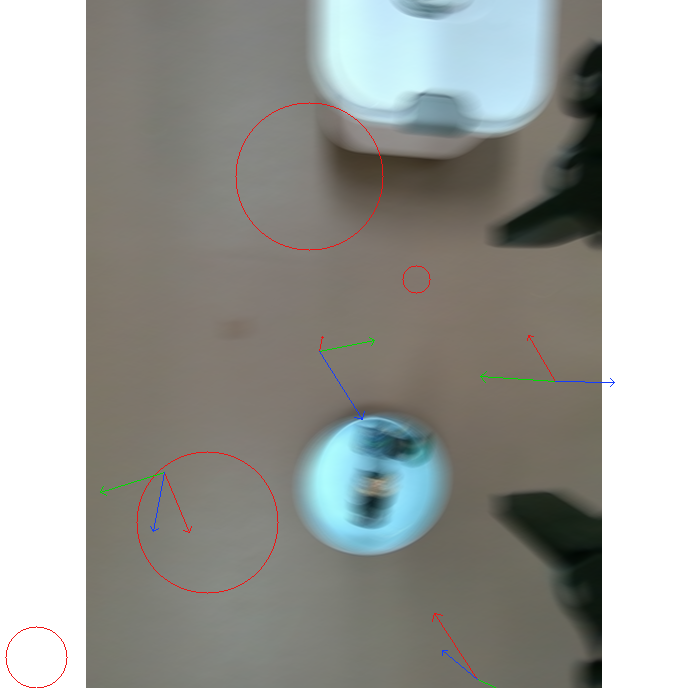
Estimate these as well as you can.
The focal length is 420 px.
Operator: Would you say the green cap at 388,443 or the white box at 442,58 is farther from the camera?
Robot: The green cap
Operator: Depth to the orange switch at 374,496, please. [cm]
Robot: 53.9 cm
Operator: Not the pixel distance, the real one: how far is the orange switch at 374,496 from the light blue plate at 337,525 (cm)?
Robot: 7.4 cm
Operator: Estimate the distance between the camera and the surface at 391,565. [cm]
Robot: 57.9 cm
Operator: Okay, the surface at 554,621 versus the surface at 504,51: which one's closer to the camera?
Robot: The surface at 504,51
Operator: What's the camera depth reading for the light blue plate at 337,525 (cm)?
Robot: 56.4 cm
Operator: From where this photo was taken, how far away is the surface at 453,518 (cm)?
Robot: 58.8 cm
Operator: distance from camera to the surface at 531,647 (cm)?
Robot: 60.8 cm
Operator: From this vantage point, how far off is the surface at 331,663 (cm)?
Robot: 57.3 cm
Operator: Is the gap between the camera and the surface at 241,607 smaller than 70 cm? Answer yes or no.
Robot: Yes
